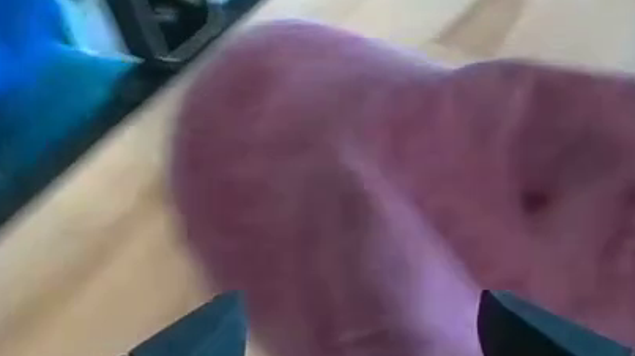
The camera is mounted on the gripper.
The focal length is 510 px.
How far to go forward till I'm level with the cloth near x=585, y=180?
Roughly 9.3 cm ahead of the tips.
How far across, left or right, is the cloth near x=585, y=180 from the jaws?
8.9 cm to the right to line up with the cloth near x=585, y=180.
